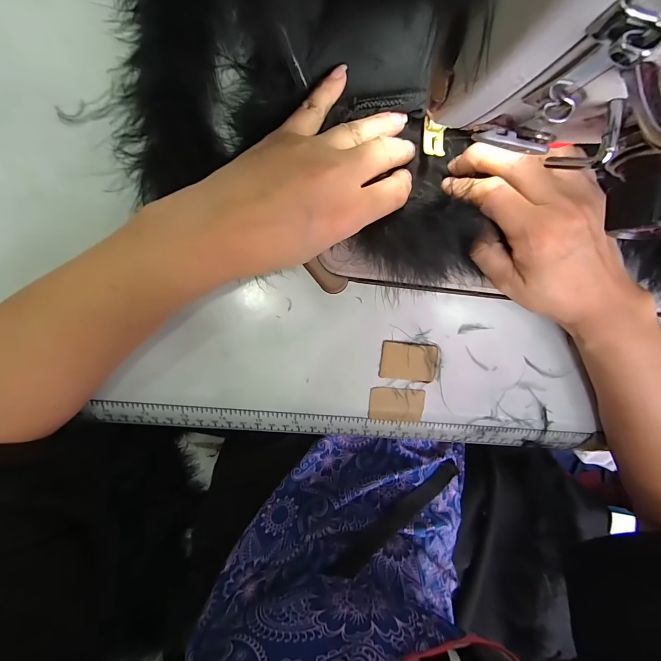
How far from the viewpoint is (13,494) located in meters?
0.168

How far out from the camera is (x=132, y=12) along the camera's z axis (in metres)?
0.179

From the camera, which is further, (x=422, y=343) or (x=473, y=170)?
(x=422, y=343)

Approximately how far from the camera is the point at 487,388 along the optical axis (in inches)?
9.47

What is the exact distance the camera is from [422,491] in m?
0.443

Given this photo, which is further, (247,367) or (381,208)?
(247,367)

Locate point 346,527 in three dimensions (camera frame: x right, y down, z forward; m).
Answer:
(0.019, 0.237, 0.398)

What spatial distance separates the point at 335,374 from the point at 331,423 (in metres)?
0.038

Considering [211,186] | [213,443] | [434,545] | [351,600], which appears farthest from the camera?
[213,443]

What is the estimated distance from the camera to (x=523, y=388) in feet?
0.786

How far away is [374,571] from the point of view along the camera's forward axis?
37.3cm

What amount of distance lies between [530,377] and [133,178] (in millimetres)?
286

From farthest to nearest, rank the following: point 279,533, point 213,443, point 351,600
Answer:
point 213,443 → point 279,533 → point 351,600

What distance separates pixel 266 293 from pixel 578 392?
0.240 metres

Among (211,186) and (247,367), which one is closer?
(211,186)

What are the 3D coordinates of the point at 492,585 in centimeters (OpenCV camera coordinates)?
(27.3, 42.9, 55.8)

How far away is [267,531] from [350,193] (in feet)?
1.275

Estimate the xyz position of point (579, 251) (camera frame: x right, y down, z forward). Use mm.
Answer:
(140, -44, 186)

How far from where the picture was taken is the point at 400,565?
388 millimetres

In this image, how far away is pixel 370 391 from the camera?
9.12 inches

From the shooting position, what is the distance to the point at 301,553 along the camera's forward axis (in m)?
0.385

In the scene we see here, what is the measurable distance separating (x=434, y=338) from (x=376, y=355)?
0.042 metres

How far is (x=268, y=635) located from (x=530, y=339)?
0.923 ft
